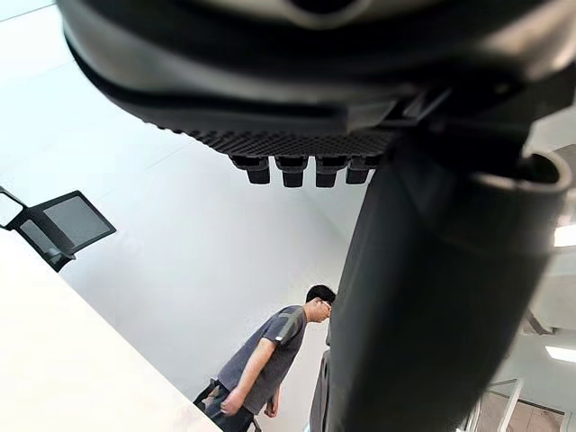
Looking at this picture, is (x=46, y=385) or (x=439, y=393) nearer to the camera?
(x=439, y=393)

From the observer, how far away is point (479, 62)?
41 millimetres

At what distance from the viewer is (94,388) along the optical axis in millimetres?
495

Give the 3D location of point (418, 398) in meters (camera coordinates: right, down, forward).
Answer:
(0.027, 0.039, 0.061)

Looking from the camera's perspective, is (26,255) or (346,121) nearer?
(346,121)

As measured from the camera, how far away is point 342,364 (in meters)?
0.072

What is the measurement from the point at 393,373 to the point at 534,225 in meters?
0.041

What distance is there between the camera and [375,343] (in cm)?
6.0

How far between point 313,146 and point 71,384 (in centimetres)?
60.6

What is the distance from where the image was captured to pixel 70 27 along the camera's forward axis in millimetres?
41

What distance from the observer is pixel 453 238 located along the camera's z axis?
0.049m

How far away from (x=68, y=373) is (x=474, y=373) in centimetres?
63.8

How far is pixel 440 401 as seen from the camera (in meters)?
0.060

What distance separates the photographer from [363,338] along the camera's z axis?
0.063 meters

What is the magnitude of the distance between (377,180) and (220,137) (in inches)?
1.50

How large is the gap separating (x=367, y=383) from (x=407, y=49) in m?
0.068

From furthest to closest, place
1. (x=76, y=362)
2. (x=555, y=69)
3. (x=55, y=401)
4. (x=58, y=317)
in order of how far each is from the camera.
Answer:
(x=58, y=317), (x=76, y=362), (x=55, y=401), (x=555, y=69)

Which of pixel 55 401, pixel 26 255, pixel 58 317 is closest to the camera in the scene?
pixel 55 401

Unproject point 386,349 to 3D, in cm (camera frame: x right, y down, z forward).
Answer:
(1.9, 2.7, 6.0)

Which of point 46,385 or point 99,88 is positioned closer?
point 99,88

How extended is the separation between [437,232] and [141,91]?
0.060 meters

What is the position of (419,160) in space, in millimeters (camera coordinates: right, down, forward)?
(23, -13, 50)

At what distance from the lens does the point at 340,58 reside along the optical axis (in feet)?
0.136
